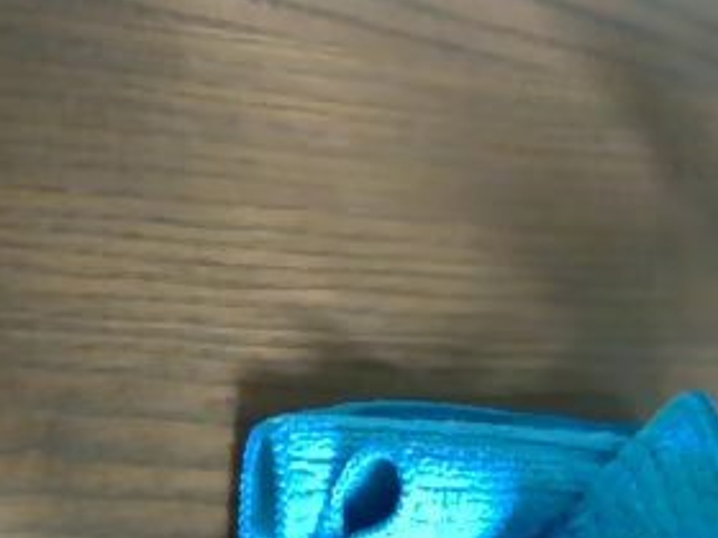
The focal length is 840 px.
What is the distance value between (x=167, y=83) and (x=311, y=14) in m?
0.056

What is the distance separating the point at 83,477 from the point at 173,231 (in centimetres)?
7.3

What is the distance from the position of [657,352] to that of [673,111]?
94 mm

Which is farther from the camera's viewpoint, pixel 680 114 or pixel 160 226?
pixel 680 114

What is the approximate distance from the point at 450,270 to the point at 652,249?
0.092 meters

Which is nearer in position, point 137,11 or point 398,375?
point 137,11

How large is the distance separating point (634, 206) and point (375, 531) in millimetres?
175

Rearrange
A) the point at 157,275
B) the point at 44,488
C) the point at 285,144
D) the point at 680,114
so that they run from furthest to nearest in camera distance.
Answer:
1. the point at 680,114
2. the point at 285,144
3. the point at 157,275
4. the point at 44,488

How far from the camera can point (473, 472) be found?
223 mm

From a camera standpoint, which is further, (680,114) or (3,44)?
(680,114)

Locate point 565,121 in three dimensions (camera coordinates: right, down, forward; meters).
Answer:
(0.070, -0.052, 0.319)

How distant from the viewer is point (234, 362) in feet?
0.778

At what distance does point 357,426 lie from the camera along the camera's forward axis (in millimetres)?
217

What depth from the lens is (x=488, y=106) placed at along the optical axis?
302 mm

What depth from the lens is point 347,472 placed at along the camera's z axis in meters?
0.209

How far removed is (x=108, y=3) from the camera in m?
0.234

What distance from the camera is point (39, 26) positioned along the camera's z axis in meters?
0.222

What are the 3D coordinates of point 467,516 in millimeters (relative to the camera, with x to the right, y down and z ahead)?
(27, 64, 222)

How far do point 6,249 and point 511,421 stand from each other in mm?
157

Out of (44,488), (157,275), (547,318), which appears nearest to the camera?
(44,488)

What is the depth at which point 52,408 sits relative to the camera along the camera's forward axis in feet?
0.680

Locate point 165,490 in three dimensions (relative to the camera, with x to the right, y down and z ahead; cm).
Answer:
(-5.3, 6.1, 22.0)

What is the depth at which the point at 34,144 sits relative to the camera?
0.216 metres
